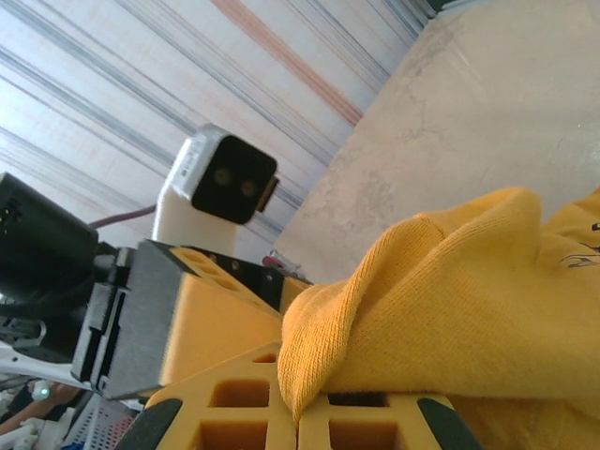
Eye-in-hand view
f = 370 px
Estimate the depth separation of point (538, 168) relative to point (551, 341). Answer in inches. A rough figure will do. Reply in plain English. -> That's about 11 inches.
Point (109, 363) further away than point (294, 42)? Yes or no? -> no
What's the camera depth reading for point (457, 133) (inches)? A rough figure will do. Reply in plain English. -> Approximately 19 inches.
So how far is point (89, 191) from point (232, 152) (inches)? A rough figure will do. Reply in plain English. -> Around 24 inches.
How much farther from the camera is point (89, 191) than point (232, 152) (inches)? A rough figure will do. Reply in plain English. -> Point (89, 191) is farther by 20 inches.
